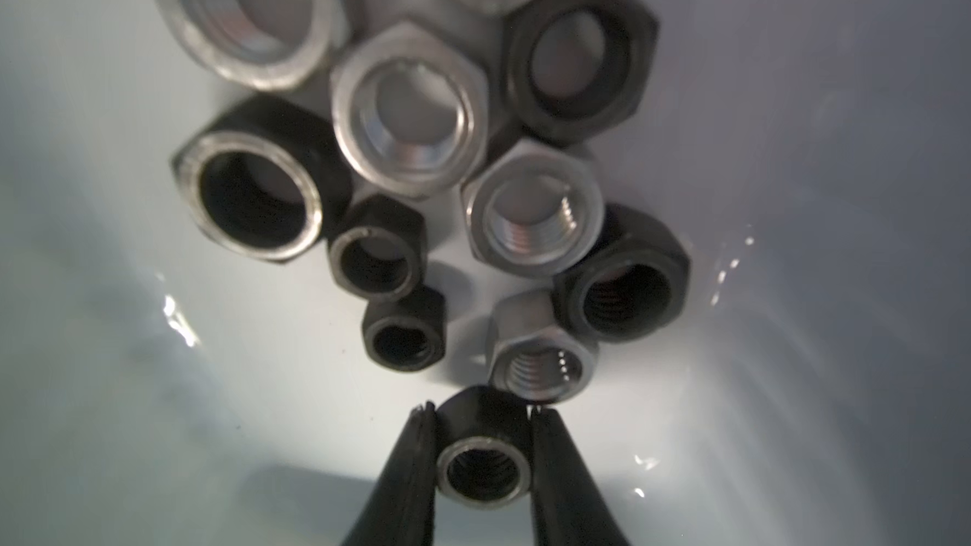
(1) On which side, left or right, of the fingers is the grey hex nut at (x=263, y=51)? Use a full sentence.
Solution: Horizontally, the grey hex nut at (x=263, y=51) is offset from the gripper to the left.
